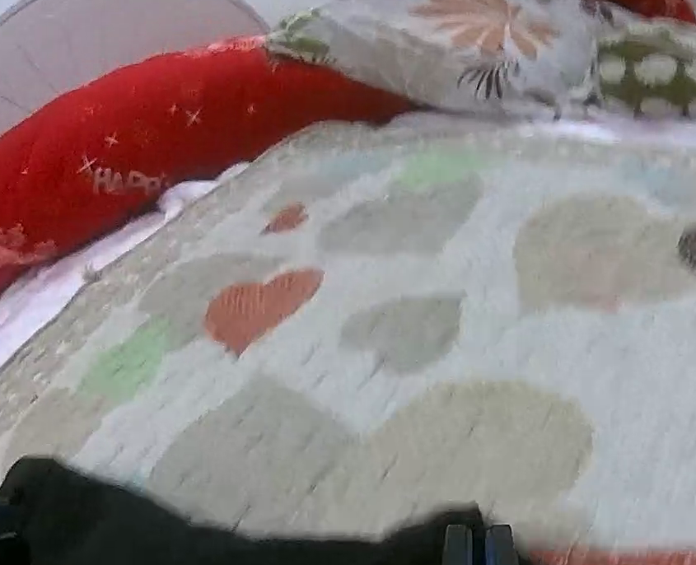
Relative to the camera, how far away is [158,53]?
4.963 feet

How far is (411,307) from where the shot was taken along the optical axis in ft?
0.92

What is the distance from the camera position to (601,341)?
209 millimetres

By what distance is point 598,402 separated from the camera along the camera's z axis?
0.589 ft

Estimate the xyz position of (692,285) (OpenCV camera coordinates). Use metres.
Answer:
(0.172, -0.007, 0.218)

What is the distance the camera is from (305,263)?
37.5cm

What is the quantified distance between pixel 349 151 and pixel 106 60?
127.6 cm

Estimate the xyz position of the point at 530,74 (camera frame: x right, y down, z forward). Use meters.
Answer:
(0.198, -0.259, 0.547)

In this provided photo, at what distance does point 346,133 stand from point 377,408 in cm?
49.0

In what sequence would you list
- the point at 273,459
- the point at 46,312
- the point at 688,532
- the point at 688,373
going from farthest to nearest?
the point at 46,312 → the point at 273,459 → the point at 688,373 → the point at 688,532

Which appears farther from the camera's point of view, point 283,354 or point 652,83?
point 652,83

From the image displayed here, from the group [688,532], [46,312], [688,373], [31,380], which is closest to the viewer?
[688,532]

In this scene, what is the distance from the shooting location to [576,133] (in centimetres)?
46.3

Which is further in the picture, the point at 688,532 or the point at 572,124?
the point at 572,124

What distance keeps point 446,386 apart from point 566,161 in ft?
0.86

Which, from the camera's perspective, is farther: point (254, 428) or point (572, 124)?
point (572, 124)

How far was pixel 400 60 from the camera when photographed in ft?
1.98

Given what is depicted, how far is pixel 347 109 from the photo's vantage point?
68.3cm

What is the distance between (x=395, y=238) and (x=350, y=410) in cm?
16.2

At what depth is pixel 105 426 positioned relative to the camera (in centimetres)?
29.5

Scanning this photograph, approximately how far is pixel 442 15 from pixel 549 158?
0.32m

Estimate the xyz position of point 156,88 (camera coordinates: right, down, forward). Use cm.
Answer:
(-29.6, -30.3, 69.6)

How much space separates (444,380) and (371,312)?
0.08m
